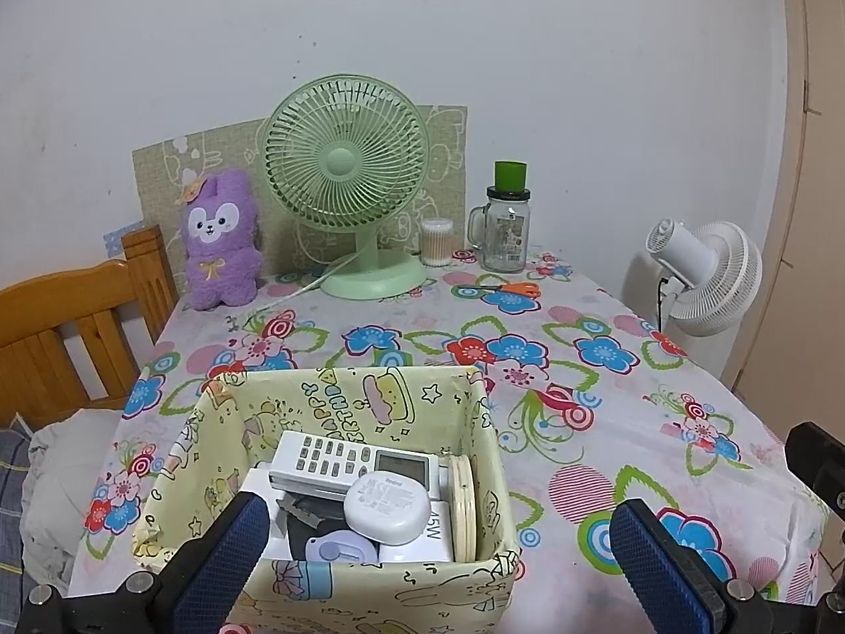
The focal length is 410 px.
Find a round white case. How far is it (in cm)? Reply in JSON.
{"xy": [389, 503], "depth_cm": 23.6}
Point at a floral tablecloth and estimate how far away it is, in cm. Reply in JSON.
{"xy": [600, 446], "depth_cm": 35.0}
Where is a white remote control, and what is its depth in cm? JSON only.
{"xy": [352, 463], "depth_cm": 28.4}
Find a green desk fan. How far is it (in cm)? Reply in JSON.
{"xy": [352, 205], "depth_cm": 48.3}
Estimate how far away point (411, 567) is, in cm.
16.1
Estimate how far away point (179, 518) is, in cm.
19.7
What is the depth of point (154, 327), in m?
0.616
